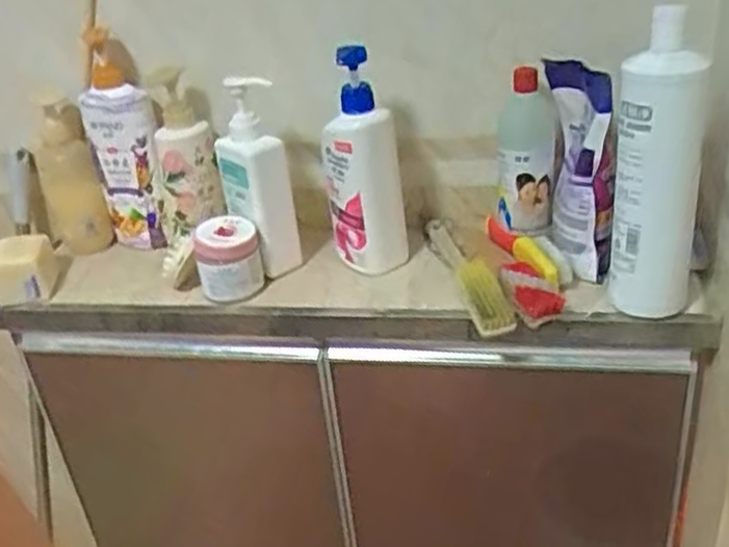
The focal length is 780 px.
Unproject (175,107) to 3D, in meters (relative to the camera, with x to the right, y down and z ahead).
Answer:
(-0.226, -0.198, 0.926)

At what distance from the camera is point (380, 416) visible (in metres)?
1.194

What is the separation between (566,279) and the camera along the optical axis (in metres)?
0.837

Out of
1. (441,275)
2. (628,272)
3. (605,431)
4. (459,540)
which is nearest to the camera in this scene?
(628,272)

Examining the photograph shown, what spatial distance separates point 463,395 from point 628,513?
0.272 m

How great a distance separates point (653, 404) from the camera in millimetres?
990

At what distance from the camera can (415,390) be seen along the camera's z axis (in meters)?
1.162

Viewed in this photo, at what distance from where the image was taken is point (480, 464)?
45.84 inches

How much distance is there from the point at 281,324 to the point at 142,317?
158 millimetres

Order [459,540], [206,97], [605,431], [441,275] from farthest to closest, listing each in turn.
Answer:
[459,540], [605,431], [206,97], [441,275]

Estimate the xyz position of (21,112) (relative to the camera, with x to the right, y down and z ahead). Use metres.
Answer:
(-0.444, -0.208, 1.003)

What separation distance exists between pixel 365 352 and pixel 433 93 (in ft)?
0.997

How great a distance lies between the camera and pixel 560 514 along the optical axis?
1126mm

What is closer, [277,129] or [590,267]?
[590,267]

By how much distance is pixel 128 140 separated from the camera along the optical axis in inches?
37.02

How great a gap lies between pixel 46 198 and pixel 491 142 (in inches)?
23.23

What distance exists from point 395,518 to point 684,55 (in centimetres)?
84.4

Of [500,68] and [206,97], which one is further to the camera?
[206,97]

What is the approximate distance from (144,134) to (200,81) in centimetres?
9.4

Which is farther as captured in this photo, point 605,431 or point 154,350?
point 605,431

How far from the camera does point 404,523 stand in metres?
1.236

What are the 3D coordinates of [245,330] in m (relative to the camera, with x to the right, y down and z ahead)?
(-0.132, 0.063, 0.864)

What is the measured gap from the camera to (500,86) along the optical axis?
0.820 metres
